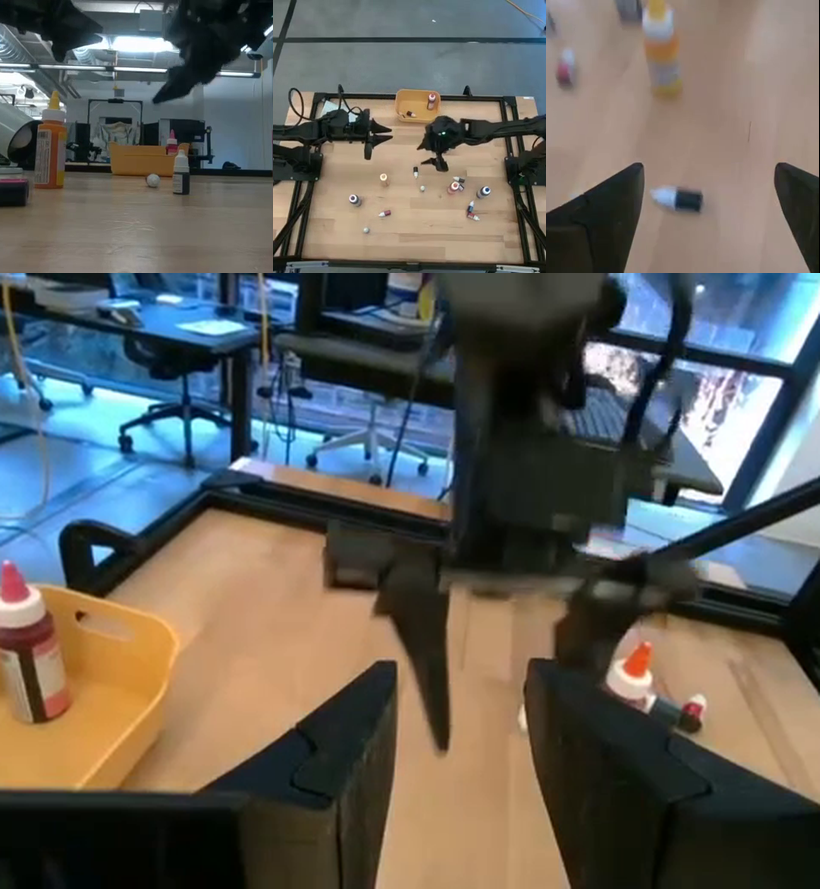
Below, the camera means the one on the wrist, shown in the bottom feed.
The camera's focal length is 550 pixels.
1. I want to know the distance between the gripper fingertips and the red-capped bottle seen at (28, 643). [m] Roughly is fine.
0.35 metres
